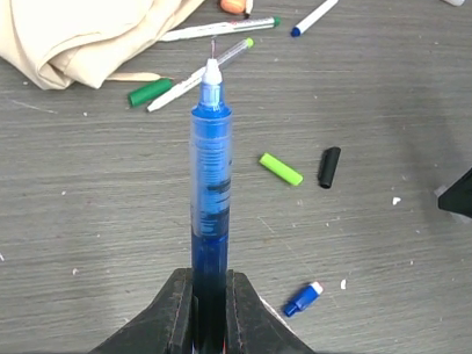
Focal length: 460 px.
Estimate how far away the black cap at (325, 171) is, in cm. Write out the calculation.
Actual size ≈ 4.2 cm
Endpoints: (322, 187), (332, 146)
Apparent size = √((332 - 322)² + (187 - 146)²) = 42 px
Depth = focal length × actual size / apparent size = 460 × 4.2 / 42 = 46.0 cm
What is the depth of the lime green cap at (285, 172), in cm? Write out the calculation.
Actual size ≈ 4.2 cm
Endpoints: (262, 157), (301, 182)
Apparent size = √((301 - 262)² + (182 - 157)²) = 46 px
Depth = focal length × actual size / apparent size = 460 × 4.2 / 46 = 42.0 cm
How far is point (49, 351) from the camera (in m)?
0.35
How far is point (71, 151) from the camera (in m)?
0.38
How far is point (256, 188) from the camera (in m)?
0.42
